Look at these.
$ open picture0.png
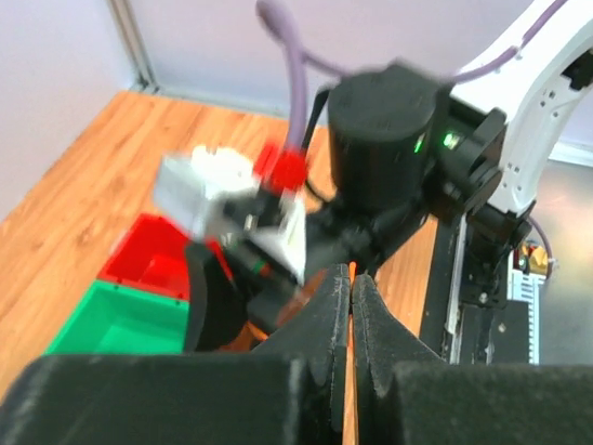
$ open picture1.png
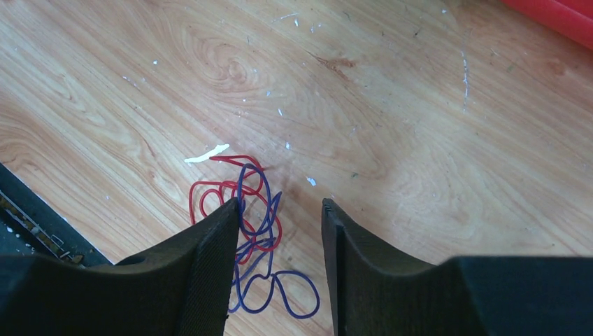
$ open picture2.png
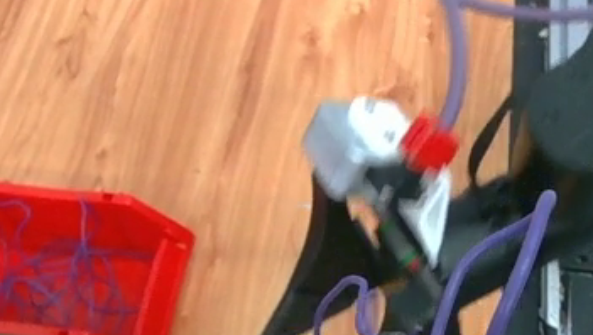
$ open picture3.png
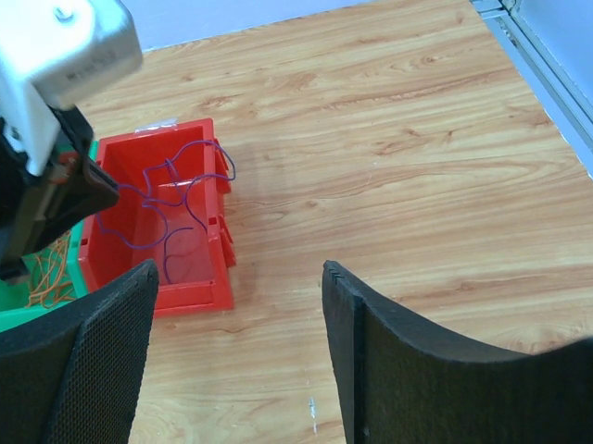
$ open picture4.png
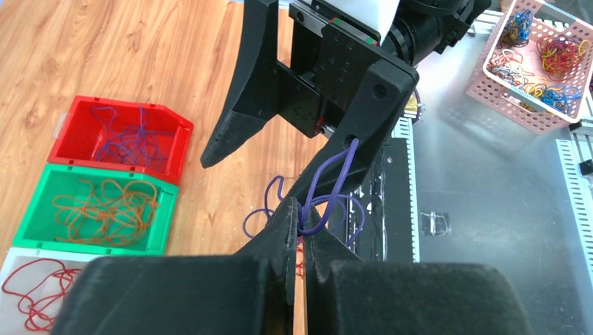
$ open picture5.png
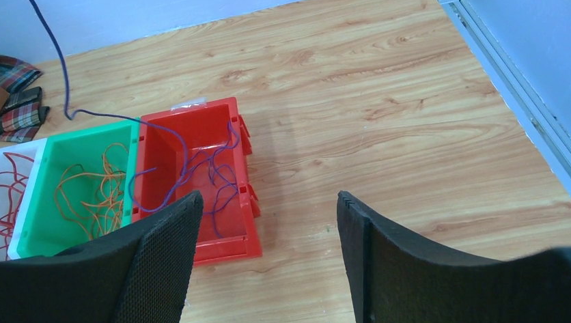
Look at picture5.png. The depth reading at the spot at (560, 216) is 31.8 cm.
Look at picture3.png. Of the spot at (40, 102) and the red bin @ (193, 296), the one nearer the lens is the spot at (40, 102).
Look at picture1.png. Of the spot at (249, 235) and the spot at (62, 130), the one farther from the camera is the spot at (62, 130).
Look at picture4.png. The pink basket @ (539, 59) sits 72.7 cm from the camera.
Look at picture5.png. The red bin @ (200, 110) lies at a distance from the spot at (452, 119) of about 32.5 cm.
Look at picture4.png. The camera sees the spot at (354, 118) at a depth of 16.6 cm.
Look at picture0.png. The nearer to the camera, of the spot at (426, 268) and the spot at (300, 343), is the spot at (300, 343).
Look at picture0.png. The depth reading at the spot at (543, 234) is 70.2 cm.
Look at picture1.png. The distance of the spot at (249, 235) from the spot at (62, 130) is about 16.4 cm.
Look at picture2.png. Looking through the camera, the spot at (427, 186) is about 31.7 cm away.
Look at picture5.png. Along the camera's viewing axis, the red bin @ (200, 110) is 35.1 cm out.
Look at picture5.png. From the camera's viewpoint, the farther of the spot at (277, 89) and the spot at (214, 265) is the spot at (277, 89).
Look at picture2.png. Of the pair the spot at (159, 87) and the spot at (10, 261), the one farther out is the spot at (159, 87).
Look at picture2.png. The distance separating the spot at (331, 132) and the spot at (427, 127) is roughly 4.3 cm.
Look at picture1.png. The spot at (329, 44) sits 17.8 cm from the camera.
